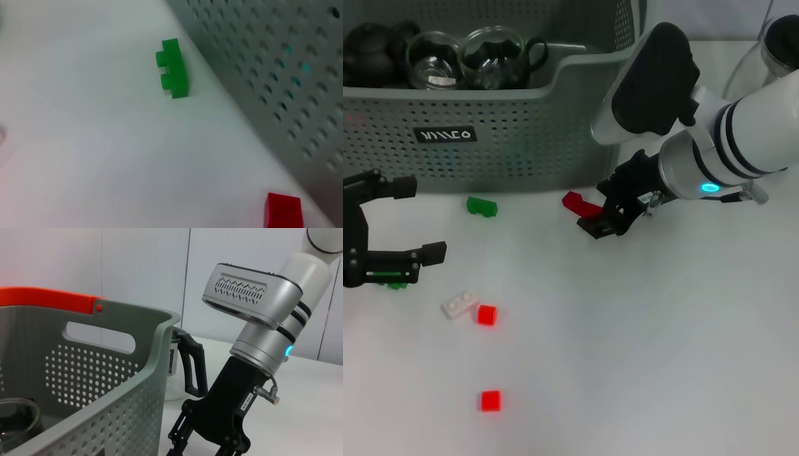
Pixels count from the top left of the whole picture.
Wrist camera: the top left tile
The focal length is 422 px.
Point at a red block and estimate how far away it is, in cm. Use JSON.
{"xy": [283, 217], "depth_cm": 19.6}
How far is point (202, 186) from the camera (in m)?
0.212
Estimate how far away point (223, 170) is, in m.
0.217
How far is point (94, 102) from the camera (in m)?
0.234
